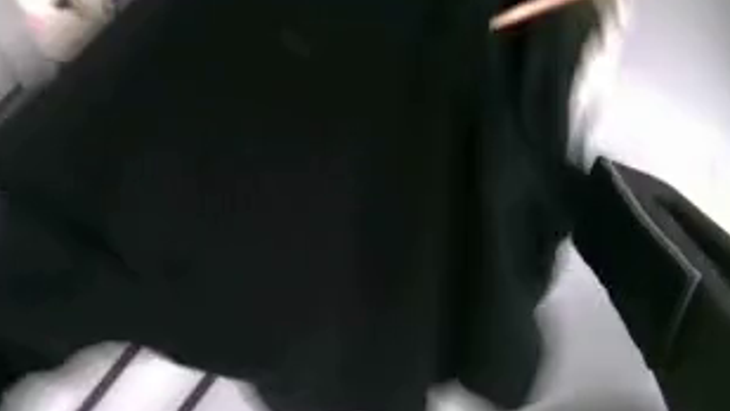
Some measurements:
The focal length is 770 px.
[request] Order the surface at (x=615, y=126) and the surface at (x=232, y=400) by distance to the camera: which is closest? Answer in a sentence.
[reply] The surface at (x=232, y=400) is in front.
[request] How far off is the surface at (x=641, y=53) from whoever took this picture? Answer in a sentence.
[reply] It's 1.50 meters away.
[request] how far apart the surface at (x=613, y=112) and the surface at (x=641, y=53)
Answer in a sentence.
[reply] That's roughly 0.15 meters.
[request] How far back from the lens is the surface at (x=613, y=112)? Answer in a sentence.
[reply] I'd say 1.43 meters.
[request] Determine the distance from the surface at (x=232, y=400) to the surface at (x=719, y=133). Answer in a sentence.
[reply] I'd say 0.92 meters.
